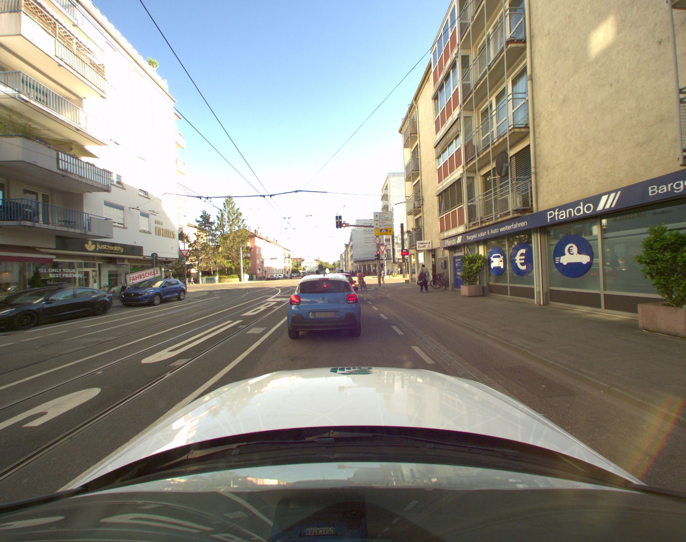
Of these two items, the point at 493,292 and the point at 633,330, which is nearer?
the point at 633,330

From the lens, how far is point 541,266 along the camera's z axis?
816cm

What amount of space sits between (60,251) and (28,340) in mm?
9970

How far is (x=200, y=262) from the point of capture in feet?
189

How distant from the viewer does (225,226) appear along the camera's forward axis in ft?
202

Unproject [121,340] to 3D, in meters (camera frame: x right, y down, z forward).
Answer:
(-5.55, 1.73, 6.29)

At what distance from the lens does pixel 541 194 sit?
26.6ft

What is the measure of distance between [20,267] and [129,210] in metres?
7.20

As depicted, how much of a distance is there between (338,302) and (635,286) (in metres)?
6.73

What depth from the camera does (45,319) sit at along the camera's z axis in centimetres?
967

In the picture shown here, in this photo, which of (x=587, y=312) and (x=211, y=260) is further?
(x=211, y=260)

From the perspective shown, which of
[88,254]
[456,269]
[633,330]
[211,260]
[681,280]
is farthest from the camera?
[211,260]

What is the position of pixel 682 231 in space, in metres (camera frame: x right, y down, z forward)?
(6.23, -0.70, 4.78)

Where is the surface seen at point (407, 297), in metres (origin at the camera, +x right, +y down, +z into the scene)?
(2.94, 1.37, 12.67)

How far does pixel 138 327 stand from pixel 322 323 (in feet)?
20.6

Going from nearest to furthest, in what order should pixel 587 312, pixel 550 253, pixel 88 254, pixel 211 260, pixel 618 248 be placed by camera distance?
pixel 618 248
pixel 587 312
pixel 550 253
pixel 88 254
pixel 211 260

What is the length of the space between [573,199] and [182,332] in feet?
37.1

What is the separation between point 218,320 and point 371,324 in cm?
517

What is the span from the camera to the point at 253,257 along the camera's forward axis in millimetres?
69720

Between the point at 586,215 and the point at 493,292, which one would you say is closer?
the point at 586,215

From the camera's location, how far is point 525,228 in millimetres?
8189

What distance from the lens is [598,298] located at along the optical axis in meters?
6.53

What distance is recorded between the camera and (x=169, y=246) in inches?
905
